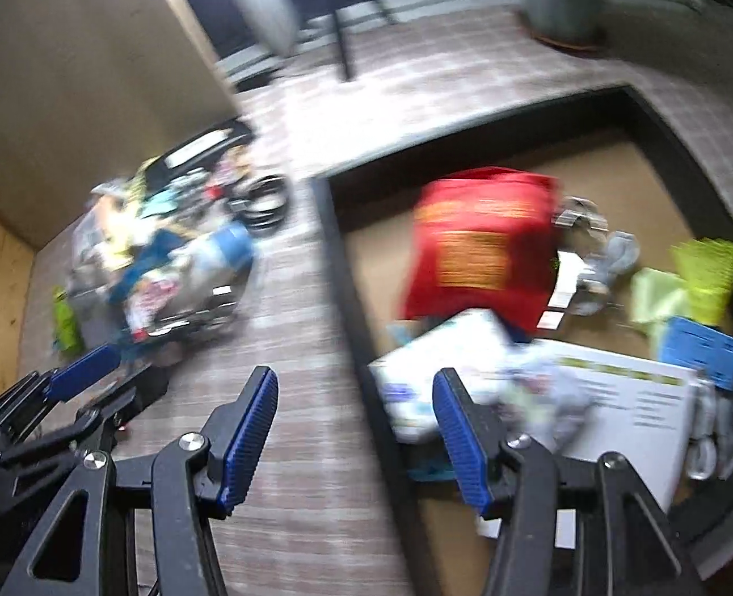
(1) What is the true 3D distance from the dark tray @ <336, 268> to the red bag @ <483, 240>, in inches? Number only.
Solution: 3.7
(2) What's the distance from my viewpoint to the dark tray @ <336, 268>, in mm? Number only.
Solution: 220
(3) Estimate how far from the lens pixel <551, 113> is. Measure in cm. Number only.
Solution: 23.1
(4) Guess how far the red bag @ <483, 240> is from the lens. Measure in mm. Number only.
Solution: 199
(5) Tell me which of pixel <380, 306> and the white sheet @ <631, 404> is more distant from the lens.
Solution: pixel <380, 306>
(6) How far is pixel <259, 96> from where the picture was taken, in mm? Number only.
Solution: 389
